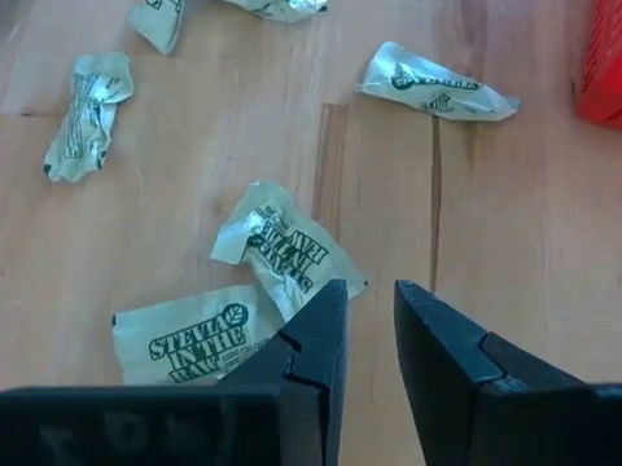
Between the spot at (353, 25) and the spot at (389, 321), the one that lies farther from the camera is the spot at (353, 25).
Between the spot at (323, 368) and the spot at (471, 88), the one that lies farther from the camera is the spot at (471, 88).
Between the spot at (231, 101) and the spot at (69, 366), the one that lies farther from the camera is the spot at (231, 101).
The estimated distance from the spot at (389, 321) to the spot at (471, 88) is 3.5 inches.
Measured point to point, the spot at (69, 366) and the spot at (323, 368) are 4.7 inches apart.
